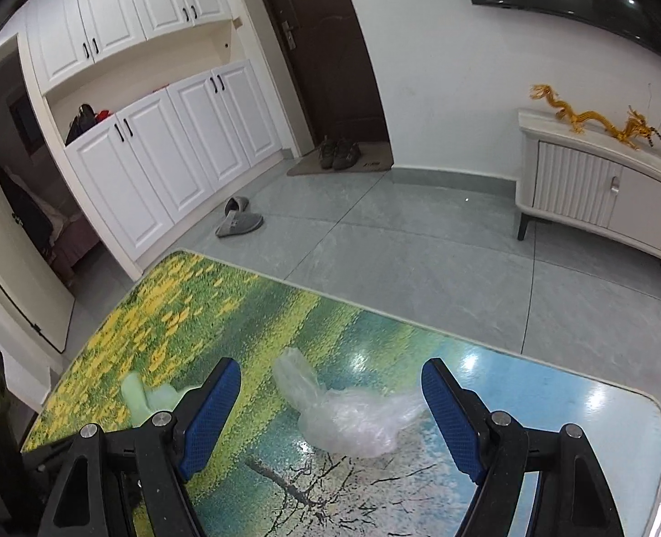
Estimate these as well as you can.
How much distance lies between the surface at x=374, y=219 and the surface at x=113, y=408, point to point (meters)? approx. 1.080 m
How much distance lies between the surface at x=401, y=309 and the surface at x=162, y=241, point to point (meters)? approx. 1.490 m
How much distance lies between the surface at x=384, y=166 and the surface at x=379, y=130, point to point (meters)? approx. 0.485 m
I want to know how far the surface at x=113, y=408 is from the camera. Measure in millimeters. approx. 182 mm
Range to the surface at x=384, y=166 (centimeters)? approx. 150.7 cm
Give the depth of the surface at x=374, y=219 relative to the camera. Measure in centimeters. approx. 113.4 cm
